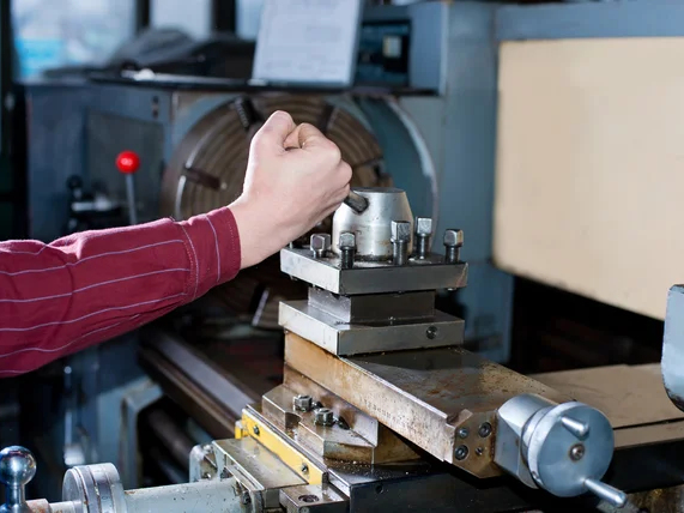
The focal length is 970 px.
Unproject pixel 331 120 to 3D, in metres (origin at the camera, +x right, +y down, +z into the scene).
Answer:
(-0.02, -0.23, 1.65)

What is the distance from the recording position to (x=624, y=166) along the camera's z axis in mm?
1494

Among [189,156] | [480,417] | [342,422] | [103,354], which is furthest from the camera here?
[103,354]

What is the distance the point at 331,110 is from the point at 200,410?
21.5 inches

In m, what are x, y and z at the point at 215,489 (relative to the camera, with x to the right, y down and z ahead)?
(-0.12, 0.22, 0.93)

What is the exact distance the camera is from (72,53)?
389cm

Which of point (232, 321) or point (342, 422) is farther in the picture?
point (232, 321)

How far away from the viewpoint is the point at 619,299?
1522mm

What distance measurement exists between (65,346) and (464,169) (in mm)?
1131

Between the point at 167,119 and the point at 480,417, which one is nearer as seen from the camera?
the point at 480,417

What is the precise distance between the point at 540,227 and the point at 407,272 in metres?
0.81

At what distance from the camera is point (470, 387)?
0.89 m

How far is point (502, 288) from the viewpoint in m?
1.95

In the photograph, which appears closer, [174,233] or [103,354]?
[174,233]

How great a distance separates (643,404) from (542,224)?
64 centimetres

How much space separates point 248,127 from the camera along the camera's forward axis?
5.28 feet

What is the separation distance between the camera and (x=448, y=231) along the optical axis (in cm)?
100

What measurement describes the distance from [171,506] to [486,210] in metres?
1.12

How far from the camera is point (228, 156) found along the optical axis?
1.61 metres

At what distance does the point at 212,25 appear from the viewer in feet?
11.0

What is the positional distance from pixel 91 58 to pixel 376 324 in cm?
314

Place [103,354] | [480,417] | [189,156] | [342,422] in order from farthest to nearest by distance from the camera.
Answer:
[103,354]
[189,156]
[342,422]
[480,417]

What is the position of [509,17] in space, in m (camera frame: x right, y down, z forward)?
(0.31, -0.44, 1.79)
